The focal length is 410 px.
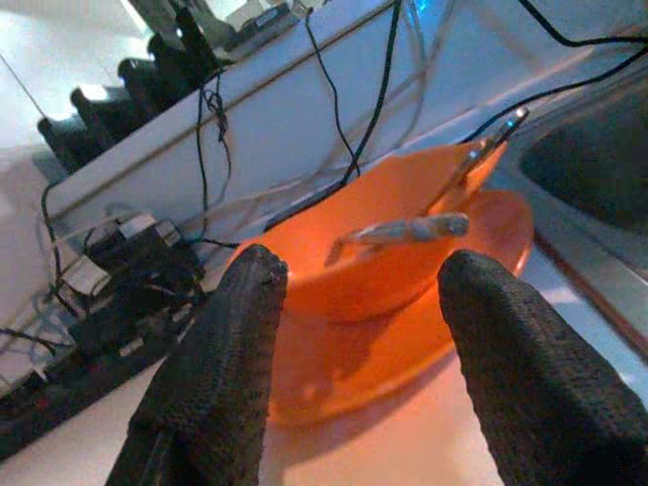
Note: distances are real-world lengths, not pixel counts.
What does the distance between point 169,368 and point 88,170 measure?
66.9 centimetres

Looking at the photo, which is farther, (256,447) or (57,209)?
(57,209)

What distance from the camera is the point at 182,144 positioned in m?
0.594

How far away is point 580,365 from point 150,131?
624 millimetres

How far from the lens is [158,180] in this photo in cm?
63.0

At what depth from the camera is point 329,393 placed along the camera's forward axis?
0.203 metres

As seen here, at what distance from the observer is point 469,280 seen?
85 mm

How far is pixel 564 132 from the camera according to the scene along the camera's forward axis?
0.430 meters

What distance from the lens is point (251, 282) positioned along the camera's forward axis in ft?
0.278

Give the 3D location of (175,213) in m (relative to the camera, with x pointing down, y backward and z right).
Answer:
(-0.049, -0.646, -0.238)

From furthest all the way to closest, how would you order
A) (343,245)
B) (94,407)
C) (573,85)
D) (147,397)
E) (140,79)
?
(140,79) → (573,85) → (94,407) → (343,245) → (147,397)

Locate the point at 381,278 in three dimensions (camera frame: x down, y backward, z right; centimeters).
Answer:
(1.7, -20.2, 2.7)

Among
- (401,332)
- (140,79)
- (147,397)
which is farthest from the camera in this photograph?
(140,79)

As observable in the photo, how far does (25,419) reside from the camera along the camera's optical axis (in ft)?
1.249

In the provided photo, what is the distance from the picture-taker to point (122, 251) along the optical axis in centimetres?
56.1

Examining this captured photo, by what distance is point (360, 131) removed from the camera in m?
0.541

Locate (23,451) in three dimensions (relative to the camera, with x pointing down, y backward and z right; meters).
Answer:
(0.190, -0.378, -0.279)

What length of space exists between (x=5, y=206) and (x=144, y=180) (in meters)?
0.212

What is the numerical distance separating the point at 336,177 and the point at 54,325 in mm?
480

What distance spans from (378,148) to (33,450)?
49.8 cm

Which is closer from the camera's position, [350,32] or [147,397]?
[147,397]

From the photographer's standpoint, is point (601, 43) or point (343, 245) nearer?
point (343, 245)

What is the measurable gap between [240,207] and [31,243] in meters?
0.335
